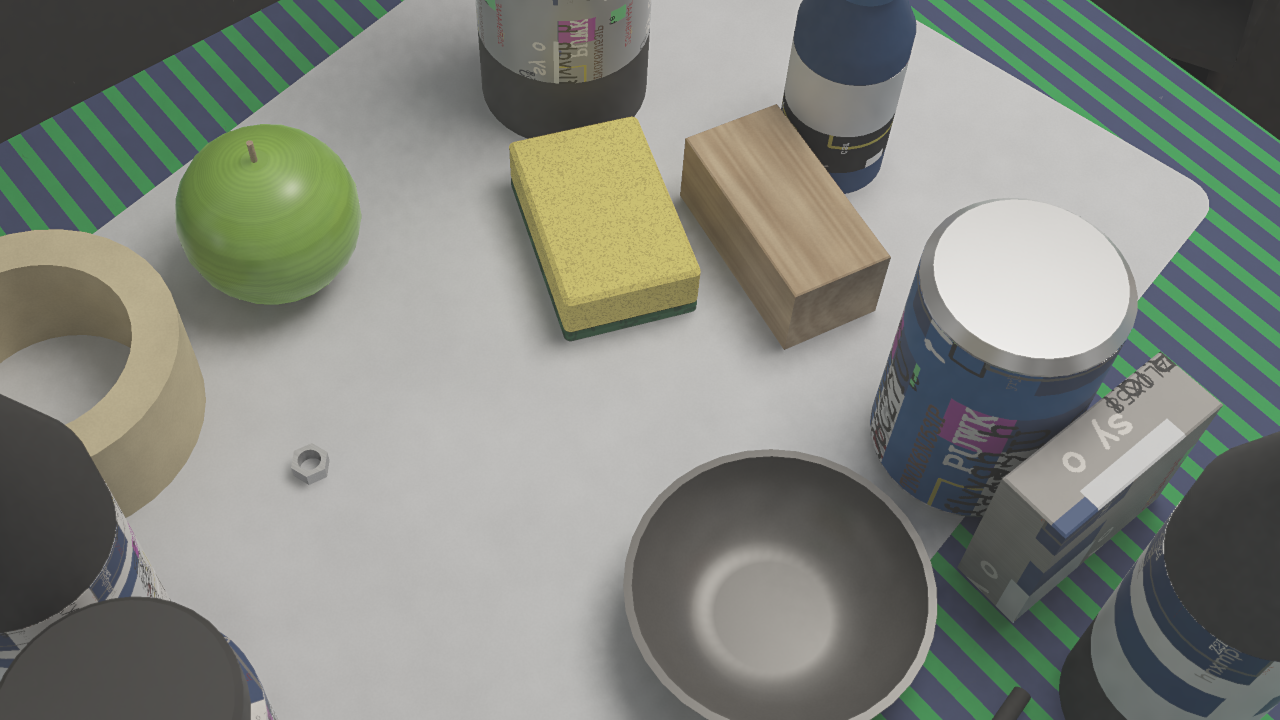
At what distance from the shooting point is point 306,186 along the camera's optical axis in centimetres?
57.7

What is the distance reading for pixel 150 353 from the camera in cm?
55.0

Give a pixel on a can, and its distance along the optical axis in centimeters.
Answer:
[997,347], 49.0 centimeters

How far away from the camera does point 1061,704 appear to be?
54.0cm

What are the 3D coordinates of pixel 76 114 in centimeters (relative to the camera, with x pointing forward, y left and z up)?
(67.3, 25.3, 11.0)

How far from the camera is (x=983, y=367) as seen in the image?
49.5 centimetres

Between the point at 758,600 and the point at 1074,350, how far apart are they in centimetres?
14.8

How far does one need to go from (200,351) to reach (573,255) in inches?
6.14

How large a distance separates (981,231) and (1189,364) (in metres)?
0.160

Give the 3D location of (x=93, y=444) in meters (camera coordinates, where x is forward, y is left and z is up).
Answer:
(0.529, 0.192, -0.030)

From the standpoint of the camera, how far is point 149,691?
399 millimetres

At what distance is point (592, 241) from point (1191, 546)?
273mm

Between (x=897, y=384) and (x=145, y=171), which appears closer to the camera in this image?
(x=897, y=384)

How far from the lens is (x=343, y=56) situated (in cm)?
69.8

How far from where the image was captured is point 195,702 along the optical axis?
39.8 cm

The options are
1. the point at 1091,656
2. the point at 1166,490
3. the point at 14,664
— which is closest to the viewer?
the point at 14,664

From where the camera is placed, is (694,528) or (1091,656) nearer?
(1091,656)

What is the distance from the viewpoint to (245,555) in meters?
0.560

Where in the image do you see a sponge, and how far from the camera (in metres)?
(603, 228), 0.613 metres
